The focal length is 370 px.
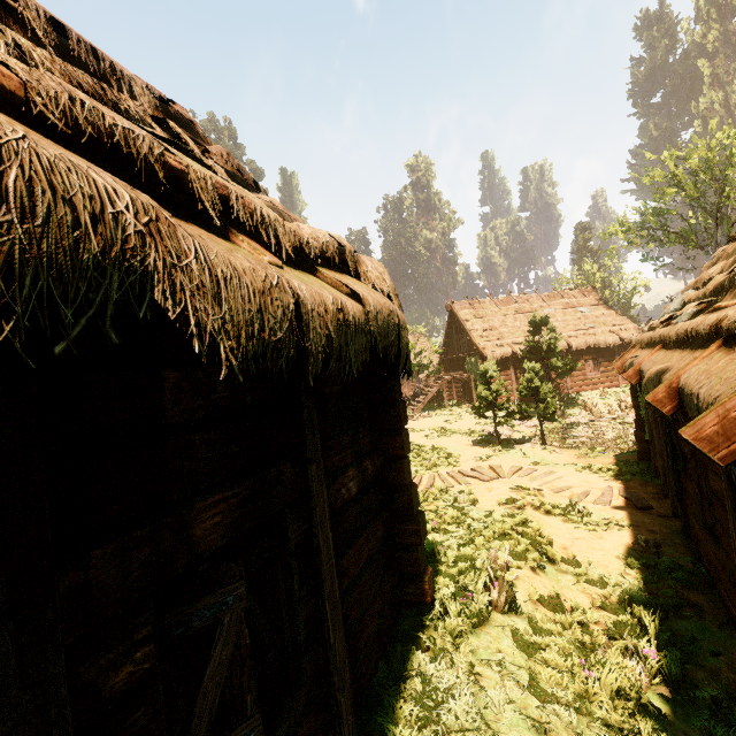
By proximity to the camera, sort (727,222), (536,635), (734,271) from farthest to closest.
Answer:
(727,222) > (734,271) > (536,635)

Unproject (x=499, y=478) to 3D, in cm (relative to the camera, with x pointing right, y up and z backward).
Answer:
(407, -343, -1138)

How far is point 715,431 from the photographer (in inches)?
94.3

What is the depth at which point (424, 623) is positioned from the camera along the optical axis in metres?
4.45

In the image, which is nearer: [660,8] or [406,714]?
[406,714]

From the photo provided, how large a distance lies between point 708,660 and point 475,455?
9962 mm

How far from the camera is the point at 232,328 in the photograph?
4.59 feet

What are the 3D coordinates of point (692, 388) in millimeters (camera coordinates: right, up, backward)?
(3167, -196, -3588)

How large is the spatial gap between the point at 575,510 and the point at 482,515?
227 centimetres

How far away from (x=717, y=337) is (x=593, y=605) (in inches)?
165

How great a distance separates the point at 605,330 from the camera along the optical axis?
26.1m

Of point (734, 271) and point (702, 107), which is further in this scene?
point (702, 107)

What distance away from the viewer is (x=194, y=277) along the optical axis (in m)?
1.27

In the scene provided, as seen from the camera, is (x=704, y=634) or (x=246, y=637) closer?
(x=246, y=637)

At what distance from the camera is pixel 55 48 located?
2.62 meters

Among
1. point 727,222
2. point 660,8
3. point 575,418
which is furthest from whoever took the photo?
point 660,8

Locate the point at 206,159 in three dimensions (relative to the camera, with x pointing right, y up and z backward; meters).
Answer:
(-1.46, 1.89, -3.33)

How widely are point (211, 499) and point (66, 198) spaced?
1.66m

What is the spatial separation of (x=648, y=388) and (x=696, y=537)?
2875mm

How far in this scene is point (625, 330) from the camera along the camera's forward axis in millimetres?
26391

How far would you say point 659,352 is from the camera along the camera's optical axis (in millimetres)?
7191

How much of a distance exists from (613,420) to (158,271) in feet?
79.2

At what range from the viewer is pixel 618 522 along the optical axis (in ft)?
26.9
